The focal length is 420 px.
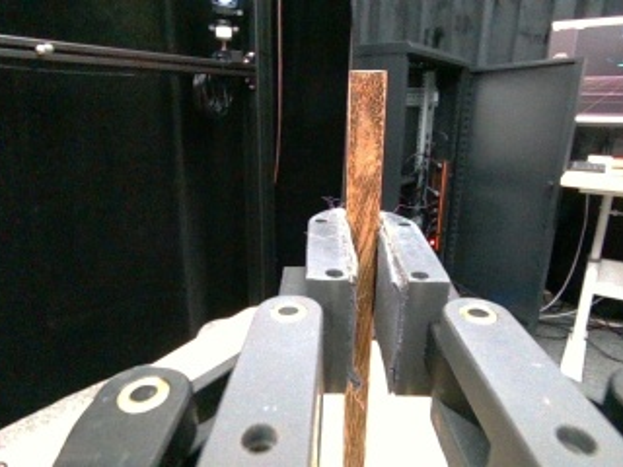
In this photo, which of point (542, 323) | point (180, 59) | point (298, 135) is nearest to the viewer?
point (180, 59)

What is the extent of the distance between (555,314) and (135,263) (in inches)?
67.55

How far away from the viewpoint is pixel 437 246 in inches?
78.83

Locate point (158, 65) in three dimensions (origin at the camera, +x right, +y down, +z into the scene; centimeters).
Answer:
(-39.5, -43.7, 110.5)

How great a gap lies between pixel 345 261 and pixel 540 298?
1.689m

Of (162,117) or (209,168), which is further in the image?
(209,168)

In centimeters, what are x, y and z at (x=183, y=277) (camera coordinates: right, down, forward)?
(-41.4, 14.3, 139.2)

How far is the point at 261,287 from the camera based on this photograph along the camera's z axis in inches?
61.96

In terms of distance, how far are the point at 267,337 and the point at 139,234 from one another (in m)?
1.276

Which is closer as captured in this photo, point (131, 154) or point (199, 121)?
point (131, 154)

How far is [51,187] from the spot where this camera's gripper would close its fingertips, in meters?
1.134

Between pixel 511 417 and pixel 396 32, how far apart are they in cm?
224.6

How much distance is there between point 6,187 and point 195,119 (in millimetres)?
533

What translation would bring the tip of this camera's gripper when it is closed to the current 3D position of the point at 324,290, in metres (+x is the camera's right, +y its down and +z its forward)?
(-0.010, 0.004, -0.033)

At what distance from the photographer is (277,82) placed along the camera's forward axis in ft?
4.606

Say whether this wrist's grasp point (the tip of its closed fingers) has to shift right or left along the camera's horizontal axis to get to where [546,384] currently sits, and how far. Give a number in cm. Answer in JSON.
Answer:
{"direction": "right", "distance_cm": 2.0}

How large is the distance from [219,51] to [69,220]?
63.7 cm

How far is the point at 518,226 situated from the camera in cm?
157.5

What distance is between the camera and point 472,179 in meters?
1.825

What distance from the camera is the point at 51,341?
1112 millimetres

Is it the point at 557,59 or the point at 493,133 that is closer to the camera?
the point at 557,59

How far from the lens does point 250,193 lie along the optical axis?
1493mm

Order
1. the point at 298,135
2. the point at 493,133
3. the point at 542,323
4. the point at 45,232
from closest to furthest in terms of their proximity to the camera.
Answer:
the point at 45,232, the point at 298,135, the point at 493,133, the point at 542,323

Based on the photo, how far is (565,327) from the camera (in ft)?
5.879

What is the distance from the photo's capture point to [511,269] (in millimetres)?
1644

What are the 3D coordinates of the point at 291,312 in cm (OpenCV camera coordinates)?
(-0.3, 1.4, 7.4)

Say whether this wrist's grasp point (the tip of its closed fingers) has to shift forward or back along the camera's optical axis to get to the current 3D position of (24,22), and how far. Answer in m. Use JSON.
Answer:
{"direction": "forward", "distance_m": 0.805}
